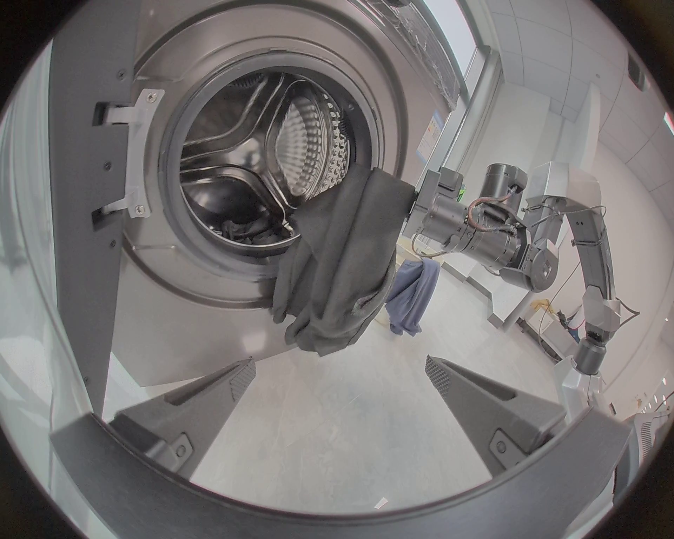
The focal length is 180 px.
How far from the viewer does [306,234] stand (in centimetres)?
24.2

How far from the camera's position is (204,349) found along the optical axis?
29.1 centimetres

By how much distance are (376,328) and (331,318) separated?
1.835ft

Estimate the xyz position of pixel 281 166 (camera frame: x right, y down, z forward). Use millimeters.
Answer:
(-156, -293, 465)

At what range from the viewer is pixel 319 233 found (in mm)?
236

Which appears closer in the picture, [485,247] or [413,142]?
[485,247]

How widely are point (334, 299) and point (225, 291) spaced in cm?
18.6

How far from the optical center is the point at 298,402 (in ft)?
1.246

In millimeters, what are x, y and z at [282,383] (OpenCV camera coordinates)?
(-138, 291, 406)

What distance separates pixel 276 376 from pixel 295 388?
57 millimetres

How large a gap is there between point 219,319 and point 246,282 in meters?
0.084

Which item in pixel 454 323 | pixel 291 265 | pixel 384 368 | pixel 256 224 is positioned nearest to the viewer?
pixel 291 265

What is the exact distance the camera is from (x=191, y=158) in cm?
30.8

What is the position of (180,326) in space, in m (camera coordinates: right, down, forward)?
(-0.253, 0.093, 0.231)

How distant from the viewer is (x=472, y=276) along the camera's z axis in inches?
83.00

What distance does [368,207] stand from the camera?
20.0 cm

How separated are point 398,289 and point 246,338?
536mm

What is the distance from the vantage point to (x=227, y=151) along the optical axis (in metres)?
0.344

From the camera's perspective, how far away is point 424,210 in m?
0.169

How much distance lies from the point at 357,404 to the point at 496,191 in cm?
55.3

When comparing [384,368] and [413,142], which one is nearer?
[413,142]

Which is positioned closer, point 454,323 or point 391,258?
point 391,258

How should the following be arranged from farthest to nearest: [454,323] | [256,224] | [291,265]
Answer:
1. [454,323]
2. [256,224]
3. [291,265]
